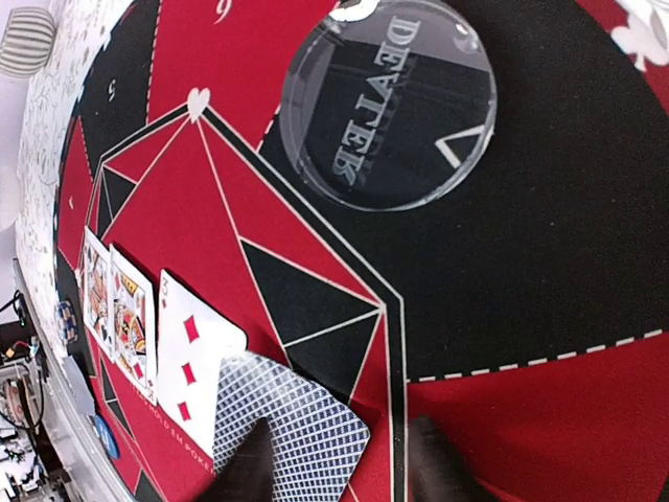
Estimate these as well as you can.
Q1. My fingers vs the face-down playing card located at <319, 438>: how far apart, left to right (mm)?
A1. left: 7 mm

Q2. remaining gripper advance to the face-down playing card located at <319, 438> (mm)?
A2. 9 mm

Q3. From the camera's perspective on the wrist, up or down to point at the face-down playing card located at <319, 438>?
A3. down

